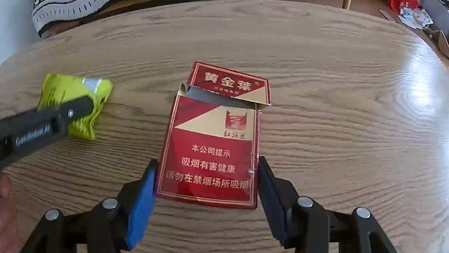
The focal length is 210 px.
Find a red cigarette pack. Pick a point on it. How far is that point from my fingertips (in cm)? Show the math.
Where the fingertips would meet: at (208, 170), depth ≈ 12.9 cm
Red cigarette pack: at (209, 158), depth ≈ 11.1 cm
Ahead = object depth − fingertip depth = 11.1 − 12.9 = -1.8 cm
Right of the fingertips ≈ 0.0 cm
Down from the fingertips ≈ -1.2 cm
Straight-line distance = √(ahead² + right² + down²) = √((-1.8)² + 0.0² + (-1.2)²) = 2.2 cm
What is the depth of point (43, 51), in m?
0.330
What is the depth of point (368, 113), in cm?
15.9
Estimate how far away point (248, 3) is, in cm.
29.3
